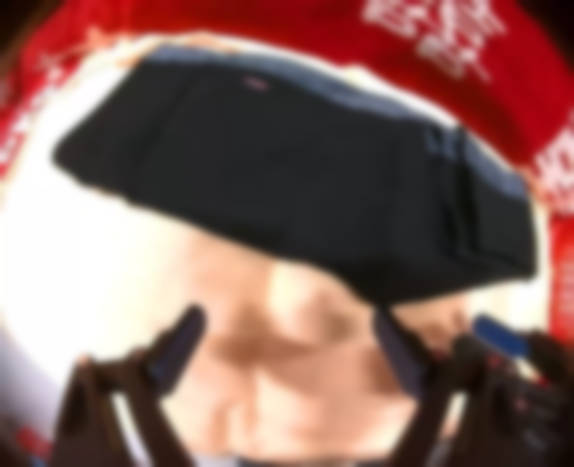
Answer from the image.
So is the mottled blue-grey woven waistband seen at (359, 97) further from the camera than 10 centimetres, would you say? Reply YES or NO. YES.
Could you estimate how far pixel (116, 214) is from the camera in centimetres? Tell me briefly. Close to 13.8 centimetres.
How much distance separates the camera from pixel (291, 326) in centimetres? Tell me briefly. Roughly 16.1 centimetres.
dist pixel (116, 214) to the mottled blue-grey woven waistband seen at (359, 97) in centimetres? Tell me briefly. That's roughly 25.2 centimetres.
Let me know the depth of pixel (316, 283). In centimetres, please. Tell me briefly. 16.9 centimetres, roughly.
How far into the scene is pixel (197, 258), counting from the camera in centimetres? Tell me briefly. I'd say 15.1 centimetres.
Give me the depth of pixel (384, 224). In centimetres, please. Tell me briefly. I'd say 16.5 centimetres.
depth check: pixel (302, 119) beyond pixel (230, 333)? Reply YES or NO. YES.
